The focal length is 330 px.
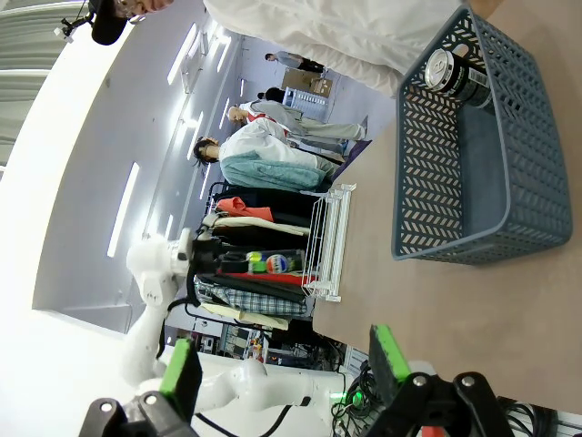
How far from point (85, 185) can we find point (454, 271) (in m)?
2.36

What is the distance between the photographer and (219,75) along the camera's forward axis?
15.399ft

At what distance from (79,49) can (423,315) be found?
2.69 meters

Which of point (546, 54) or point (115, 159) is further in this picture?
point (115, 159)

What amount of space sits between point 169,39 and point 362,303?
10.333 feet

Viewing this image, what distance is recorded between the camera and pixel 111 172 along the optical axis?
7.817 ft

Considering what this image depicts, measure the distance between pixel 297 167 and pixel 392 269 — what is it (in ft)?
4.25

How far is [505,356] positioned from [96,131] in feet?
8.29

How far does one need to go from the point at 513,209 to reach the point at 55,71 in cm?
269.5

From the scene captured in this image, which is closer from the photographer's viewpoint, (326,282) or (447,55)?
(447,55)

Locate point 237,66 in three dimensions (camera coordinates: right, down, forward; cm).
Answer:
(-94.4, -278.4, 526.9)

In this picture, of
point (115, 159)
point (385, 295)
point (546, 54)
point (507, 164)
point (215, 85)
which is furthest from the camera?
point (215, 85)

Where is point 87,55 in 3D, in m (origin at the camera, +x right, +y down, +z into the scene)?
(-1.498, -1.247, 1.860)

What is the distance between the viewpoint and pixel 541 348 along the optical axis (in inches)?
10.84

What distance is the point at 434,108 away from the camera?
52.5 centimetres

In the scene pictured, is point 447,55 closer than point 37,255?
Yes

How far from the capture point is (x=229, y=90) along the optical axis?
17.204 feet

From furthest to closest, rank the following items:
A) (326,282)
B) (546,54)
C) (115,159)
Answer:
(115,159) → (326,282) → (546,54)

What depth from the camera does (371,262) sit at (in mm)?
849

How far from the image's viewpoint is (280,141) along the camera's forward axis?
197.1cm

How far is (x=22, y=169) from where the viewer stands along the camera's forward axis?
158.3cm

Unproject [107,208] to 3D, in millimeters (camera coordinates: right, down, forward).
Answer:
(-1524, -133, 2438)

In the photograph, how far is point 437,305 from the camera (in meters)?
0.51
